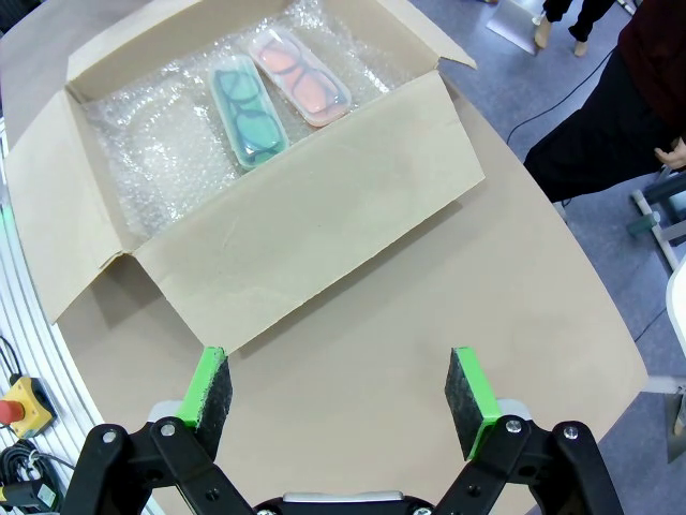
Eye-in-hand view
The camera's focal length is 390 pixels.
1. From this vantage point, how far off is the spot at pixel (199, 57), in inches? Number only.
17.7
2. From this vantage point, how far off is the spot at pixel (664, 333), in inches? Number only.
49.0
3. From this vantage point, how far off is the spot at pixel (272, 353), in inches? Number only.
15.4
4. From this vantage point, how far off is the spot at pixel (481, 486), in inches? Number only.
2.8
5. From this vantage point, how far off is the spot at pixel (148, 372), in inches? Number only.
14.9
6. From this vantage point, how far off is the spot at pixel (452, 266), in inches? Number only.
16.5
